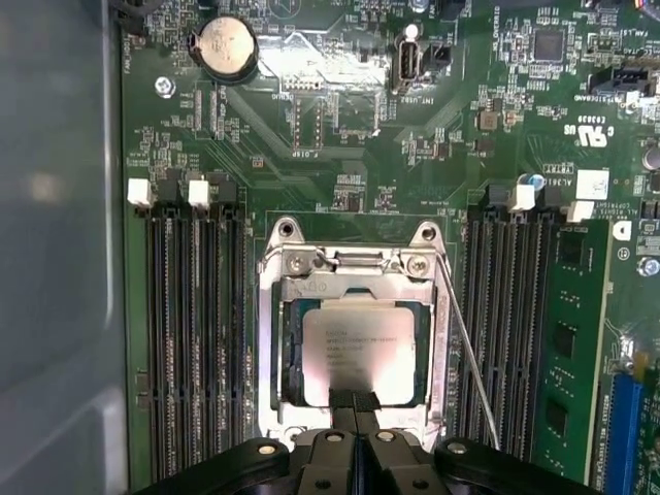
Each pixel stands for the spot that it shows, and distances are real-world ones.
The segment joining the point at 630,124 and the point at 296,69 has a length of 136 millimetres.
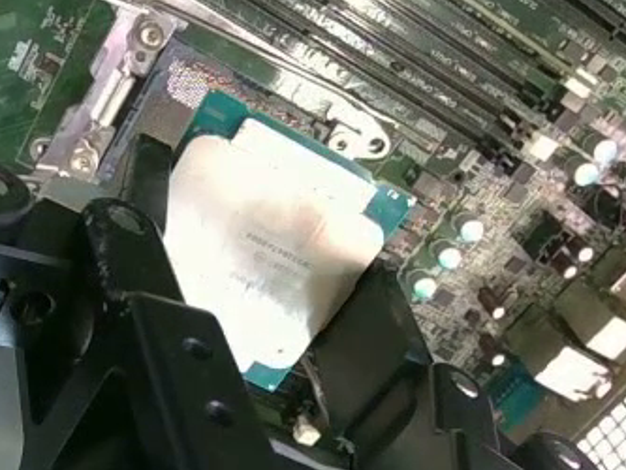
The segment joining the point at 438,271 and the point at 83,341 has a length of 197 millimetres.
